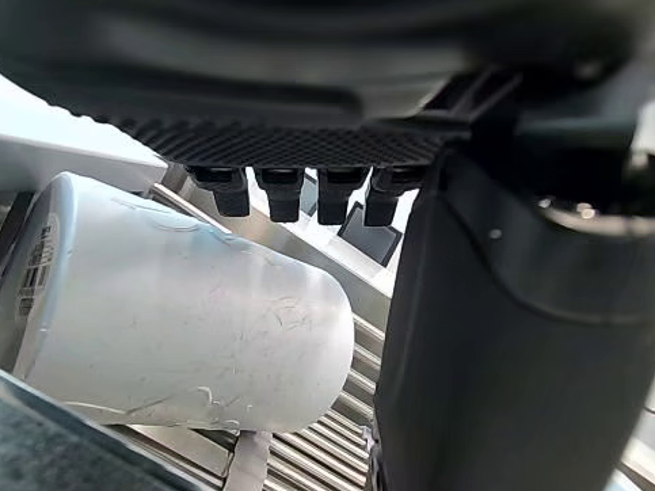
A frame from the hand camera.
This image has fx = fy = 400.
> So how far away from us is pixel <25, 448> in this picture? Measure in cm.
It's roughly 4.2 centimetres from the lens.
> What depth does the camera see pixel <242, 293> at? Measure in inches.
About 5.3 inches.
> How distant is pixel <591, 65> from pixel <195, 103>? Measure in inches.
Just about 1.8 inches.
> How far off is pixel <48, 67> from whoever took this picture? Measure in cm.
Estimated at 4.7 centimetres.
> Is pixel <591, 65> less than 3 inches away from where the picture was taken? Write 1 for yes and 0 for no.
1
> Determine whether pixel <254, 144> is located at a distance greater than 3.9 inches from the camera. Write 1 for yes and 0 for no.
0
